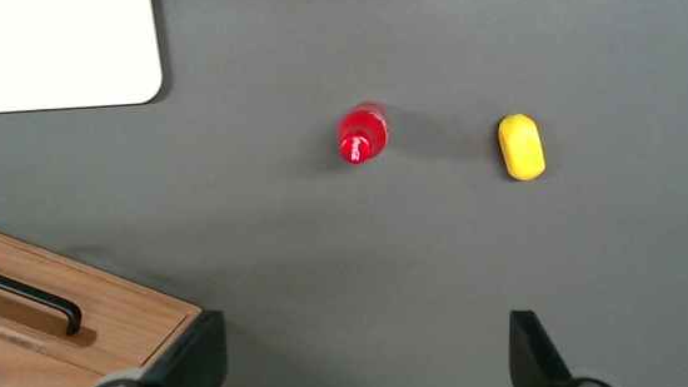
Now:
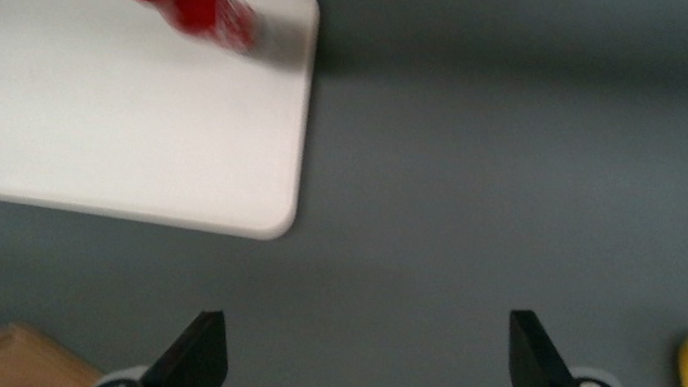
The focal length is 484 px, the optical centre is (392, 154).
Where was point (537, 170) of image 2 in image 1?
[351, 1]
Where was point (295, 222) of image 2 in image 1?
[161, 85]
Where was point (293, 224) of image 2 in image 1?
[160, 88]
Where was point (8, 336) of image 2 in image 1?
out of view
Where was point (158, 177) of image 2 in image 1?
[35, 70]
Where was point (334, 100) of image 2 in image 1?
out of view
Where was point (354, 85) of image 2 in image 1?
out of view
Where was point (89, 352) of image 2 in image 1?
[21, 228]
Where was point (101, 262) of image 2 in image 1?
[9, 152]
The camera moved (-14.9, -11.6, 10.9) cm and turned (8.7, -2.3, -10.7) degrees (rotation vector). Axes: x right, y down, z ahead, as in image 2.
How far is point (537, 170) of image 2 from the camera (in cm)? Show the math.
Match in image 1: (351, 1)
Lens distortion: small
Corrected for the turn = (351, 1) rotated by (-8.7, 2.3, 10.7) degrees = (393, 76)
Shift in x = 393 - 537 = -144 px
Pixels from centre = 393 - 392 = 1 px
Depth = (focal length * move right - pixels from centre * move ahead) / shift = (484 * (-14.9) - 1 * 10.9) / (-144) = (-7211.6 - 10.9) / (-144) = -7222.5 / (-144) = 50.2 cm
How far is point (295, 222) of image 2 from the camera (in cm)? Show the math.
Match in image 1: (161, 85)
Lens distortion: small
Corrected for the turn = (161, 85) rotated by (-8.7, 2.3, 10.7) degrees = (197, 121)
Shift in y = 121 - 222 = -101 px
Pixels from centre = 121 - 154 = -33 px
Depth = (focal length * move down - pixels from centre * move ahead) / shift = (484 * (-11.6) - (-33) * 10.9) / (-101) = (-5614.4 - (-359.7)) / (-101) = -5254.7 / (-101) = 52.0 cm
